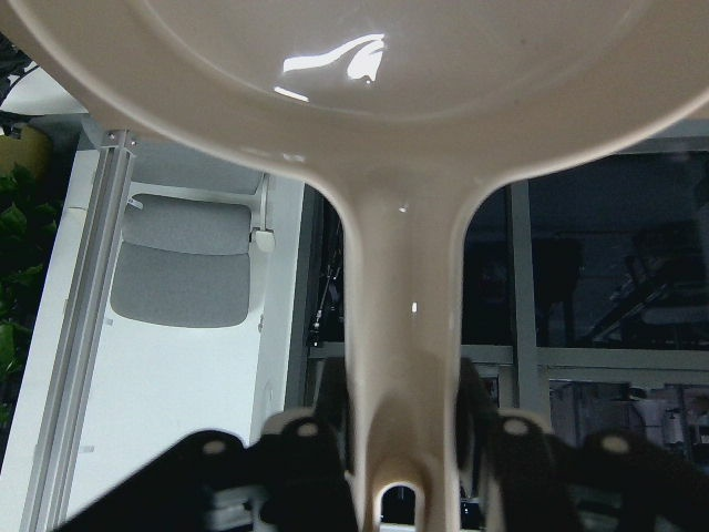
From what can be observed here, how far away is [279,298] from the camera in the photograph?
1841 mm

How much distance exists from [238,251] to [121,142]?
1129 millimetres

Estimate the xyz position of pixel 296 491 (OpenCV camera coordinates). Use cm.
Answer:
(-1.0, 3.8, 8.5)

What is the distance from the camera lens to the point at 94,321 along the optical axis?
2.025ft

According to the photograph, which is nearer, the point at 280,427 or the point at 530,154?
the point at 280,427

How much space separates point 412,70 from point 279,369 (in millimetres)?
1690

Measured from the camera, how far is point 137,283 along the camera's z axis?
69.73 inches

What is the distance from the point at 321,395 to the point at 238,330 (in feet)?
5.677

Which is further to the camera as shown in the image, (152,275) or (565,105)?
(152,275)

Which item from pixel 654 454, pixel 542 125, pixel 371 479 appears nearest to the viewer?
pixel 654 454

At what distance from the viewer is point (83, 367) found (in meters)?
0.596

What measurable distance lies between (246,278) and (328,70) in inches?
65.94

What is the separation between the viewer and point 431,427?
13.1 centimetres

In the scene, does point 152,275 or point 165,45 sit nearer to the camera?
point 165,45

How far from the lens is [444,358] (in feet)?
0.435

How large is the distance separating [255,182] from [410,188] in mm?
1527

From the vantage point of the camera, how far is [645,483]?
0.091m

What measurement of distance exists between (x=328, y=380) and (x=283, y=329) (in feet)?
5.639

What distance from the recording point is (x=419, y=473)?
0.429 feet

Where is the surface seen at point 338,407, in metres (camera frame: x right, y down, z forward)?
(-0.005, 0.033, 0.117)

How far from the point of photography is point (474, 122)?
16.3 centimetres

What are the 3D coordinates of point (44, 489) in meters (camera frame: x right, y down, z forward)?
(-0.343, 0.245, 0.556)

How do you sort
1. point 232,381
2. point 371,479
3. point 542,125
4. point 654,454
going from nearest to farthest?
point 654,454 → point 371,479 → point 542,125 → point 232,381
